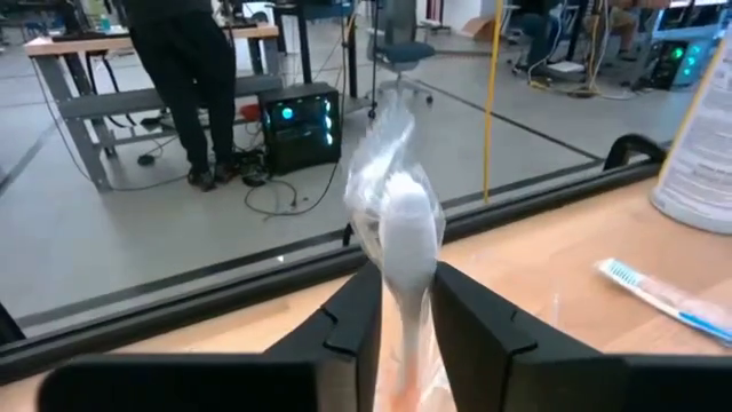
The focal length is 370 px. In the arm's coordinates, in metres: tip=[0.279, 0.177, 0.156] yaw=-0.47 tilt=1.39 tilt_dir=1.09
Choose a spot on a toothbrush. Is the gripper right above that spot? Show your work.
Toothbrush: at (619, 272)
Where the gripper would land: (403, 274)
Gap right in the picture ~ 0.222 m
Gap up in the picture ~ 0.177 m
Picture right, in the arm's axes = (cos(yaw), sin(yaw)) = (cos(-0.47), sin(-0.47)) = (0.892, -0.453)
Picture up, in the arm's axes = (-sin(yaw), cos(yaw)) = (0.453, 0.892)
Move = gap right * picture right + gap up * picture up = 0.222 * (0.892, -0.453) + 0.177 * (0.453, 0.892) = (0.278, 0.057) m
Target = tip + move = (0.279, 0.177) + (0.278, 0.057) = (0.557, 0.234) m
Length of the move = sqrt(0.278**2 + 0.057**2) = 0.284 m
Lined up (within 0.02 m)? 0.284 >= 0.02, so no
